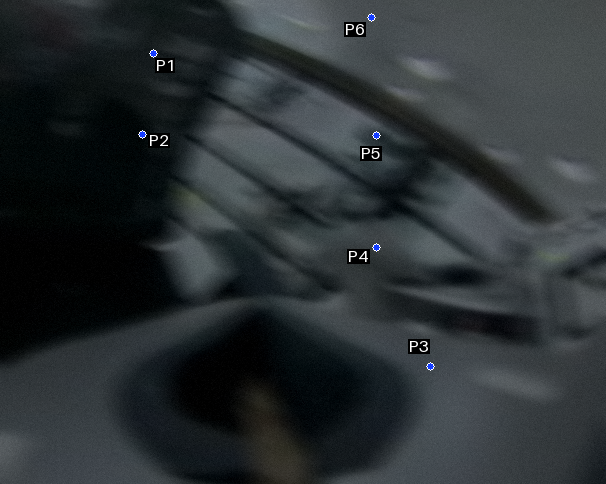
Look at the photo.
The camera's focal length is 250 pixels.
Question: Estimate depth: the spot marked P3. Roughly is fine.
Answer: 0.06 metres

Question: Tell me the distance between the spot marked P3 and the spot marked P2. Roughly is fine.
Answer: 0.48 metres

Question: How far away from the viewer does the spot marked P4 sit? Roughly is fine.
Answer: 0.22 metres

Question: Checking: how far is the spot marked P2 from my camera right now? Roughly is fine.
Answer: 0.35 metres

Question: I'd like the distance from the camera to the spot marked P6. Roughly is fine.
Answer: 3.19 metres

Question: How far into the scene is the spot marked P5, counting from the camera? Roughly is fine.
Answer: 5.12 metres

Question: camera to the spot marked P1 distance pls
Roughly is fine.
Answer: 0.28 metres

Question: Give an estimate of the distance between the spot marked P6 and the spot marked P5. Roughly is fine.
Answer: 2.47 metres

